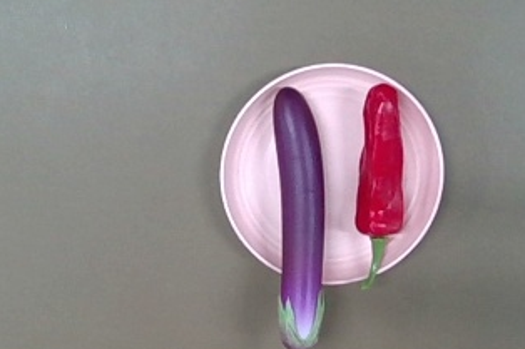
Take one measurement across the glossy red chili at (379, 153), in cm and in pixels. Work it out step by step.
Real span ≈ 16.4 cm
Opposite edges: (379, 85), (379, 269)
Span in the image = 269 − 85 = 184 px
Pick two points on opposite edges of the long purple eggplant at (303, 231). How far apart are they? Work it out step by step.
Real span ≈ 3.4 cm
Opposite edges: (283, 232), (323, 231)
Span in the image = √((323 − 283)² + (232 − 231)²) = 40 px
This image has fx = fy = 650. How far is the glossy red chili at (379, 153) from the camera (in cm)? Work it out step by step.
Distance from the camera = focal length × real span / span in the image = 650 × 16.4 / 184 = 57.9 cm
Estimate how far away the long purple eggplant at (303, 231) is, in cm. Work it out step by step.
Distance from the camera = focal length × real span / span in the image = 650 × 3.4 / 40 = 55.2 cm
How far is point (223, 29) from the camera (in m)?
0.583
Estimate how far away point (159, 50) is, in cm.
58.9
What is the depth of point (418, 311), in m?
0.623
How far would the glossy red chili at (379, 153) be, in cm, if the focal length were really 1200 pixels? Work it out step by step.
Distance from the camera = focal length × real span / span in the image = 1200 × 16.4 / 184 = 107.0 cm
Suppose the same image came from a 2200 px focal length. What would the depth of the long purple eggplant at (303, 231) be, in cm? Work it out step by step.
Distance from the camera = focal length × real span / span in the image = 2200 × 3.4 / 40 = 187.0 cm
